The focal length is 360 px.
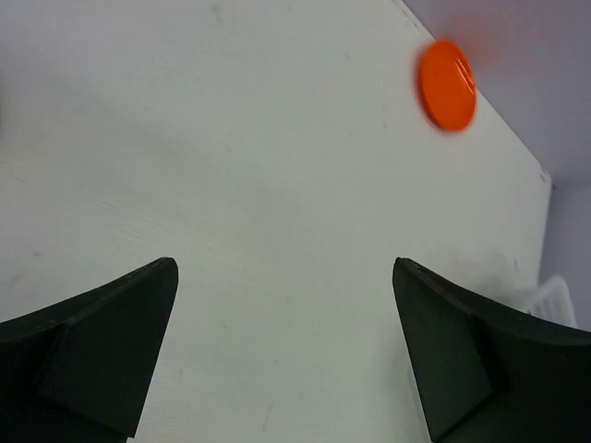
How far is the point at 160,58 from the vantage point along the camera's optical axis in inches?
13.37

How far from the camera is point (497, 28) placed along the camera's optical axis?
0.56 m

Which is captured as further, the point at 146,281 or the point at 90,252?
the point at 90,252

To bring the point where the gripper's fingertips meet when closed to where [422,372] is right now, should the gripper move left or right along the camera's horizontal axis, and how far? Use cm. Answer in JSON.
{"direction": "right", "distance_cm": 4.6}

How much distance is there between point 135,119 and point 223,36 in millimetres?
138

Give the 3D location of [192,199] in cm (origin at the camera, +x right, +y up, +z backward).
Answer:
(-10.3, 2.6, -35.1)

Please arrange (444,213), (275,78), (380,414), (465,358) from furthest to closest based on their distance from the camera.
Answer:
(444,213) > (380,414) > (275,78) > (465,358)

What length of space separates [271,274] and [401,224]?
0.773 ft

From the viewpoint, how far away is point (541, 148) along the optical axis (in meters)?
0.79

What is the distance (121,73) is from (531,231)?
0.85 metres

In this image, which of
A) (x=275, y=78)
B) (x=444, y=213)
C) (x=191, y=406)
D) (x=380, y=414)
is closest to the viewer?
(x=191, y=406)

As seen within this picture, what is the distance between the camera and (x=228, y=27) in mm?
384

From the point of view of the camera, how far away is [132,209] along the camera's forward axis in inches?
12.54

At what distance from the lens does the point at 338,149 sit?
18.50 inches

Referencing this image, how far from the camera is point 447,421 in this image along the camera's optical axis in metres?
0.10

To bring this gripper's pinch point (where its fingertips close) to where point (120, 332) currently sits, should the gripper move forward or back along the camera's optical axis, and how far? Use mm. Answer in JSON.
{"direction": "back", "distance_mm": 46}

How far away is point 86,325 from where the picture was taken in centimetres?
8.7

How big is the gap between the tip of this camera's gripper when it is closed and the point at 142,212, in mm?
222

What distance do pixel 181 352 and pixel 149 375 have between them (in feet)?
0.76

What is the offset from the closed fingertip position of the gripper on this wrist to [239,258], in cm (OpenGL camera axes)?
(-5.5, -1.7, -22.9)

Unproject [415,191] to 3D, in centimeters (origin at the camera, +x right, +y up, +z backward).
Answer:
(18.2, 5.5, -56.1)

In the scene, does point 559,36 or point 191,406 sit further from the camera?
point 559,36

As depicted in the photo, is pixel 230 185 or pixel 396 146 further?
pixel 396 146

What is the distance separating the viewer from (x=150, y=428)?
1.040 ft

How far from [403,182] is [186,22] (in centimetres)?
35.7

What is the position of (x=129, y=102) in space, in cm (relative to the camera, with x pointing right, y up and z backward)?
(-15.1, 11.1, -32.2)

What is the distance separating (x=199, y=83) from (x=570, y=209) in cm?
82.1
